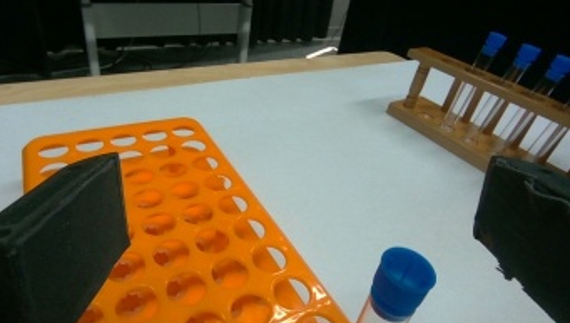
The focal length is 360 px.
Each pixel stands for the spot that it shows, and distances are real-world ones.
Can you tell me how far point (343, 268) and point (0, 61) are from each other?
1.832 meters

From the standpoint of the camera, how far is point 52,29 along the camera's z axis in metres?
1.806

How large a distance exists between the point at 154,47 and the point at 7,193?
83.60 inches

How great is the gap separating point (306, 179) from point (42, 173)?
206 mm

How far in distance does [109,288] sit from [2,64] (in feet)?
6.500

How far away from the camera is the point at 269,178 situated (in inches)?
12.83

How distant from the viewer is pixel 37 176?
210 millimetres

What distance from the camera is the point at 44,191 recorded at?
0.065 metres

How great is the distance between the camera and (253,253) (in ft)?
0.635

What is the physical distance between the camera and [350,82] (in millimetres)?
546

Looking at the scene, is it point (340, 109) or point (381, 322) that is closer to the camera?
point (381, 322)

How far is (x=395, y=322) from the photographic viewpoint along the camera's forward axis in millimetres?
115

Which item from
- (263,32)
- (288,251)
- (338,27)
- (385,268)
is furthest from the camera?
(338,27)

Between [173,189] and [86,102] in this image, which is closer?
[173,189]

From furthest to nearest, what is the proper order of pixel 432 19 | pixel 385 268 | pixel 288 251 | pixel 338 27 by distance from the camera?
pixel 338 27
pixel 432 19
pixel 288 251
pixel 385 268

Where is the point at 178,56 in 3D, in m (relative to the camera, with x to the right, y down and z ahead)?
(-0.637, -0.626, 2.113)

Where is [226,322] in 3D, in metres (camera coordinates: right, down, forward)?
(-0.026, 0.070, 0.158)

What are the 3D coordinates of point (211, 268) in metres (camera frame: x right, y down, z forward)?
(-0.037, 0.053, 0.180)

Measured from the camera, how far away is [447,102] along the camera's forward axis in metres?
0.466

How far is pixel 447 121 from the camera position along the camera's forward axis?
43.3cm

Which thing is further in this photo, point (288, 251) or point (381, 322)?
point (288, 251)

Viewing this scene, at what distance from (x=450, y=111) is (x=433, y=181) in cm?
10.8

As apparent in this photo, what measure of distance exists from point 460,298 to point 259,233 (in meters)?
0.144
